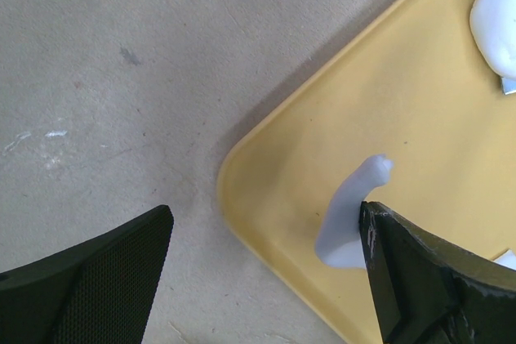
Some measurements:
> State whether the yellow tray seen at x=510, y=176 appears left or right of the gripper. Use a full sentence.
The yellow tray lies to the gripper's right.
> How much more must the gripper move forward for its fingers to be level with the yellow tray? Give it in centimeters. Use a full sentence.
Moving straight along its axis, the tool tip reaches the level of the yellow tray after 5.1cm.
